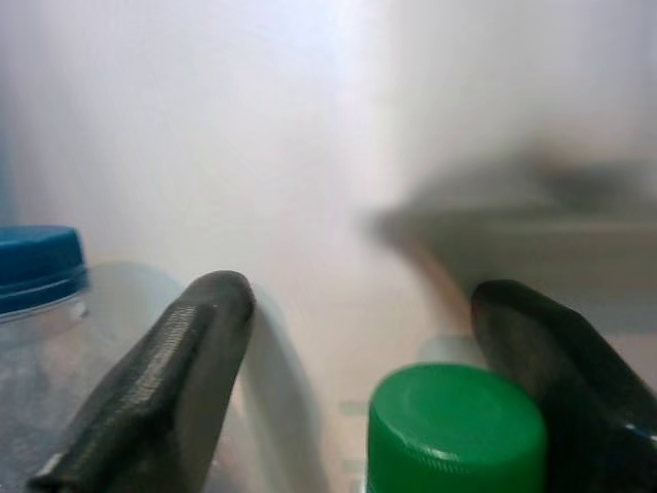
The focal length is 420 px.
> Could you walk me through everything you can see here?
Two dark gripper fingers reach in from the bottom, with a green cap beside the right one and a clear container with a blue lid at the far left. Behind them is a pale, whitish surface with soft shadows. A blurry grey shape sits at the right in the background.
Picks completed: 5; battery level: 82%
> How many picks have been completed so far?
5 picks have been completed.
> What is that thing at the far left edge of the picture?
It's a clear container, likely a bottle or jar, with a screw-on lid.
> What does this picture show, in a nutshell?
It is a close-up of two dark gripper fingers near a green cap and a clear blue-lidded container, against a pale background.
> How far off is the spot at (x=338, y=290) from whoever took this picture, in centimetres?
10.7 cm
